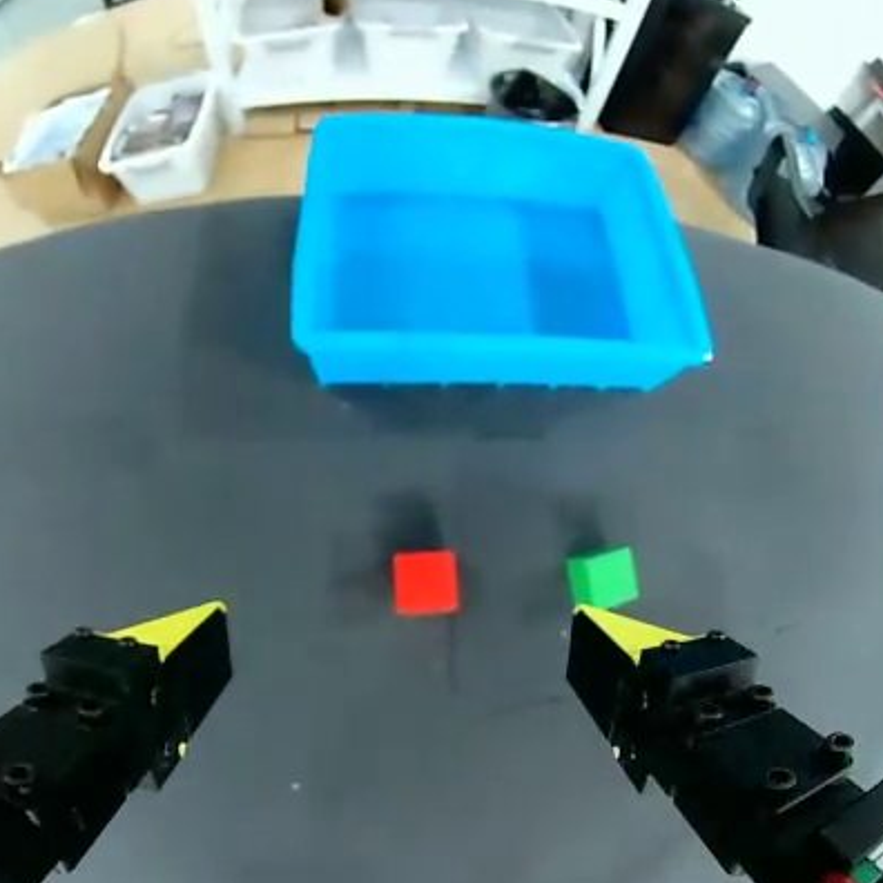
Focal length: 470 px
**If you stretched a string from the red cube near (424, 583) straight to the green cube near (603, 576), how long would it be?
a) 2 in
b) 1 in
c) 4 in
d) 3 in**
c

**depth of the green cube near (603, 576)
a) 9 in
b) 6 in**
a

